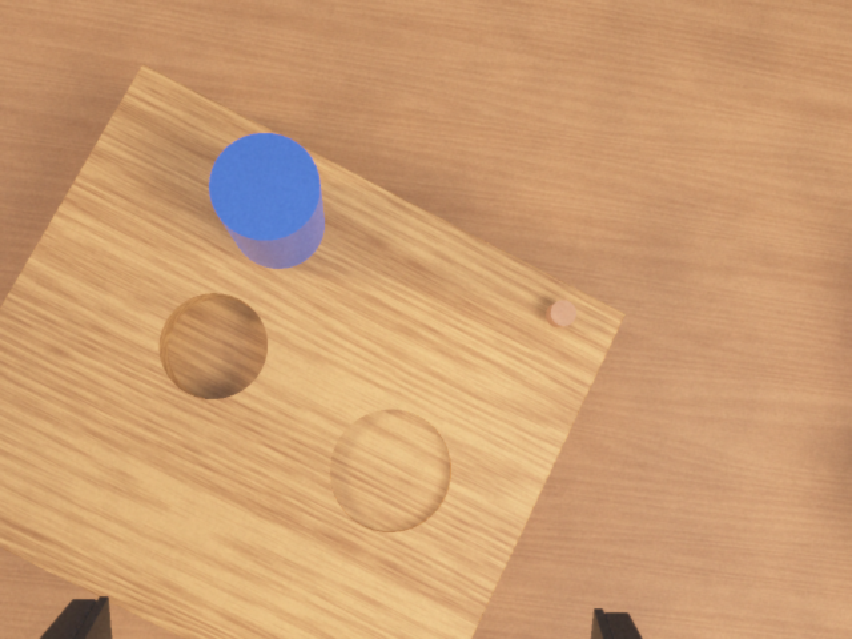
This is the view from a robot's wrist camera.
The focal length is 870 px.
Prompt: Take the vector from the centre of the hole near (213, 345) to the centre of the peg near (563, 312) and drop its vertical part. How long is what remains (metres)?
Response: 0.122

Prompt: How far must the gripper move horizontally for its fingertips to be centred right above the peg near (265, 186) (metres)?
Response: 0.112

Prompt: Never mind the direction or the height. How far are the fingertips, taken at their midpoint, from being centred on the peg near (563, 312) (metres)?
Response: 0.107

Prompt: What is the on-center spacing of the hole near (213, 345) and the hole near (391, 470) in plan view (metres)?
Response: 0.075

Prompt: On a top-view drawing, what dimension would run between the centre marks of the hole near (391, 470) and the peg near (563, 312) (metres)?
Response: 0.081

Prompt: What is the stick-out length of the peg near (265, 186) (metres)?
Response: 0.050

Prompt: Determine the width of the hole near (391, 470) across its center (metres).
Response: 0.042

